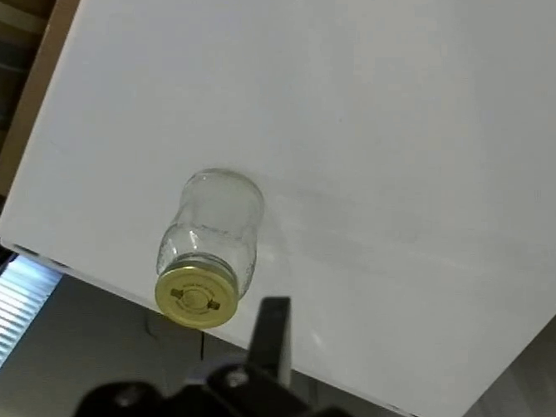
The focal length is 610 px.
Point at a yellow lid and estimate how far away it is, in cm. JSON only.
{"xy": [194, 284], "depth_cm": 47.8}
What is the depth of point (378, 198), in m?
0.645
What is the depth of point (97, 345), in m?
1.093
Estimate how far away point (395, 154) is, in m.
0.620
